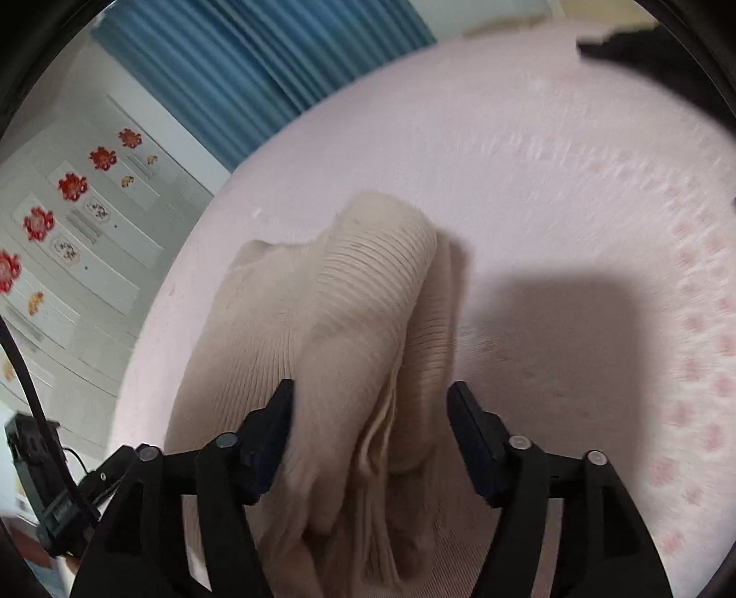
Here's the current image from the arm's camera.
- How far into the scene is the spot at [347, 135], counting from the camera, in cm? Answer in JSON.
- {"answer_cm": 43.5}
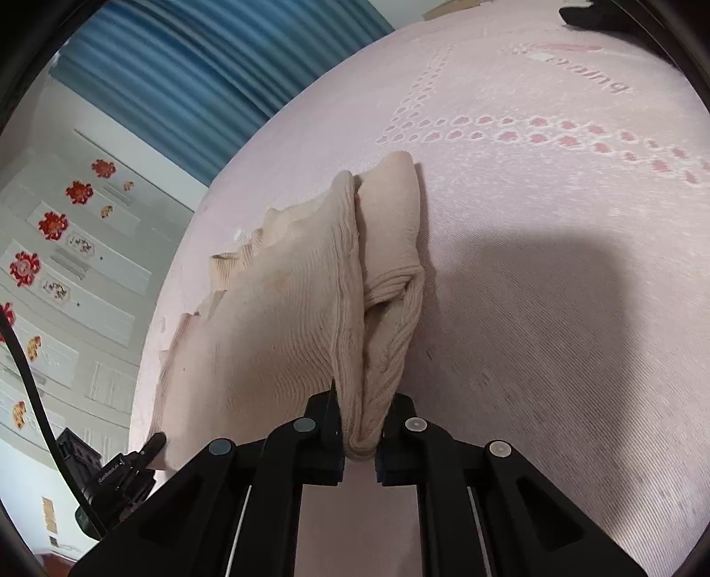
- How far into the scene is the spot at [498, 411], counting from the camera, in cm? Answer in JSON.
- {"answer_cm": 10.0}
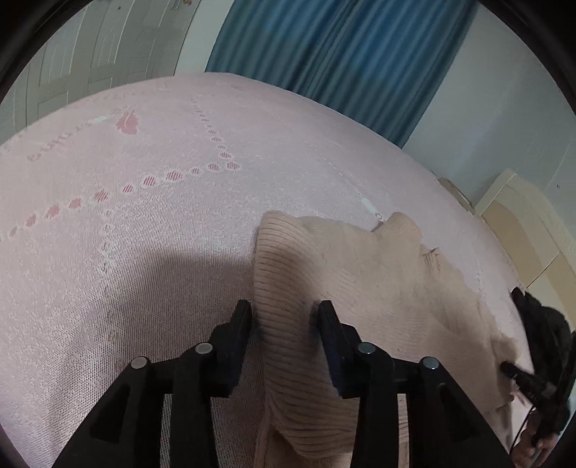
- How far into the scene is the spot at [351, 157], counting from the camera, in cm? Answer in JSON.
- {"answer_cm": 44.9}
